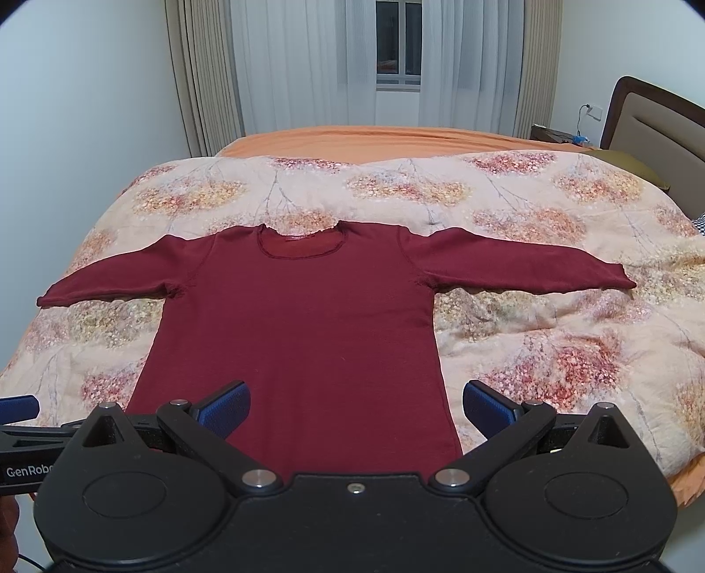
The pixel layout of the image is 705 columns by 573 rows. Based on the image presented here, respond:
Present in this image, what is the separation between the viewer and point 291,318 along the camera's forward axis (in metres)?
0.447

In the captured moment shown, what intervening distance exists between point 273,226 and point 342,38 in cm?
229.8

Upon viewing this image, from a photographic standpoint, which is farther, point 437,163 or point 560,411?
point 437,163

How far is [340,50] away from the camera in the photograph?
6.569ft

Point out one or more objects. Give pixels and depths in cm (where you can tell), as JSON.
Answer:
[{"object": "window", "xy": [397, 44]}, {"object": "orange sheet", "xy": [361, 139], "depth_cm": 132.1}, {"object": "headboard", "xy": [657, 124]}, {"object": "floral quilt", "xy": [573, 335], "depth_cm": 42.0}]

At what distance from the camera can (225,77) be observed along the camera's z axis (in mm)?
2048

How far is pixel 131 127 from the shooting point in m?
1.562

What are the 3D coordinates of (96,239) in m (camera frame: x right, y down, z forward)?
(-0.652, -0.156, 0.607)

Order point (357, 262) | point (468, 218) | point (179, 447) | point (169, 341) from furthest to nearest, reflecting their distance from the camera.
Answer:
point (468, 218), point (357, 262), point (169, 341), point (179, 447)

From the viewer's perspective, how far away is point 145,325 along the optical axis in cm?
43.5

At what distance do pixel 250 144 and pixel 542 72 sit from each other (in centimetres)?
241.3

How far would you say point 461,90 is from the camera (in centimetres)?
219.0

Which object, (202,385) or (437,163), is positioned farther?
(437,163)

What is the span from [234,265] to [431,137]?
46.82 inches

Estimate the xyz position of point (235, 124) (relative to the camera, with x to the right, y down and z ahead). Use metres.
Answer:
(-1.061, -1.518, 2.347)

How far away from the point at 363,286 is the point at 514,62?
8.977 feet

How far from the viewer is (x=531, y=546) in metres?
0.035

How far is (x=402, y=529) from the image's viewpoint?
0.044 m
